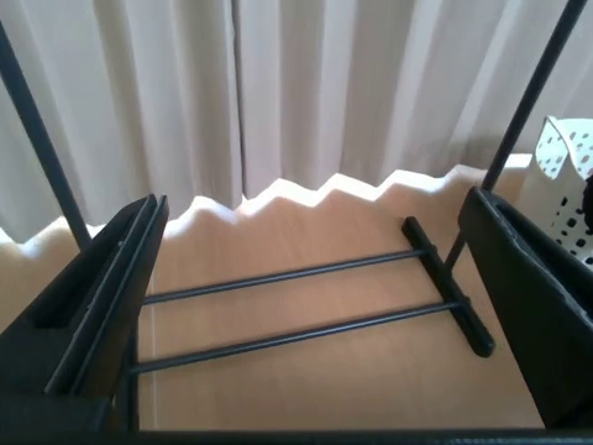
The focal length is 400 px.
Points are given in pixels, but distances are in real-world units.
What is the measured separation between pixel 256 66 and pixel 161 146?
11.57 inches

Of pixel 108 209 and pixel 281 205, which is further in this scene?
pixel 281 205

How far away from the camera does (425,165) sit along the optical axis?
1277mm

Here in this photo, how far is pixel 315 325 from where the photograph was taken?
93.0 centimetres

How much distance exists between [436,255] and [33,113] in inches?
35.81

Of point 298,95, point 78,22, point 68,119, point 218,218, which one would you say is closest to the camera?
point 78,22

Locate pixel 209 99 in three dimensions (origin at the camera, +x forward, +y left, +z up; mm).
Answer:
(916, 199, 281)

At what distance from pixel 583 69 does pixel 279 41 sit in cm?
89.7

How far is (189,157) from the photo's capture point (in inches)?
40.83

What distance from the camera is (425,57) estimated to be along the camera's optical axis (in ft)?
3.457

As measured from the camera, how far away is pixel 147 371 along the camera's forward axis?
2.712ft

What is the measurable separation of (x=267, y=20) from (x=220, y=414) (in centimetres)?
80.9

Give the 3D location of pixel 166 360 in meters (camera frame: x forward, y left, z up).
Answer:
(0.842, 0.275, -0.290)

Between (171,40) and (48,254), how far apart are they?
25.35 inches

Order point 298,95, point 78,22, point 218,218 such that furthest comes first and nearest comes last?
point 218,218
point 298,95
point 78,22

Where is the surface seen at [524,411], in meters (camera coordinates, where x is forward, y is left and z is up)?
(0.814, -0.452, -0.375)

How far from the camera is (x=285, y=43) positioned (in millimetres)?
913

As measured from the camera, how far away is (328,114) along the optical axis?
1044 millimetres

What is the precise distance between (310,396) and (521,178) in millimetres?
999

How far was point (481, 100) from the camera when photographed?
1.170 m

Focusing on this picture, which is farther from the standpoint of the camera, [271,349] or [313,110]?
[313,110]

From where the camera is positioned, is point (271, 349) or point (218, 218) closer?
point (271, 349)

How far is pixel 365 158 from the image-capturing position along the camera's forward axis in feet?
3.919
